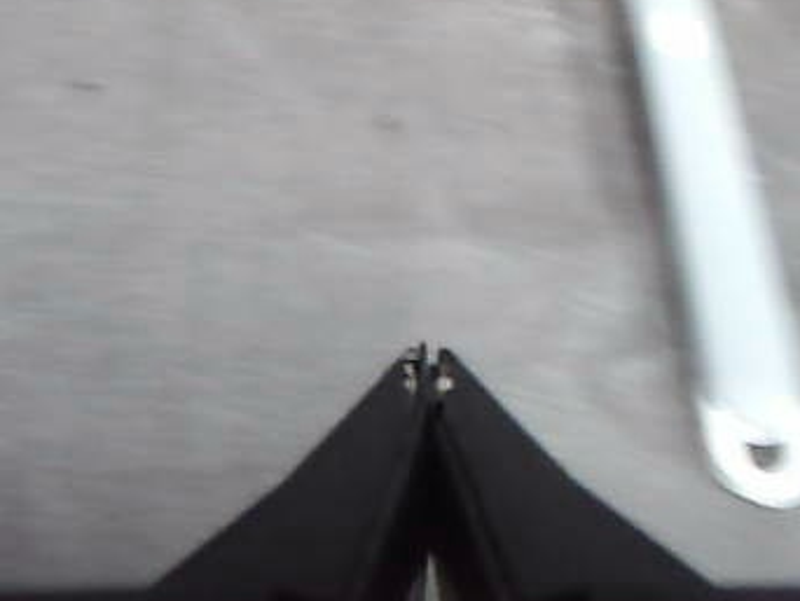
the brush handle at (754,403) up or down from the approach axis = down
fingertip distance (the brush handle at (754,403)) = 10 centimeters
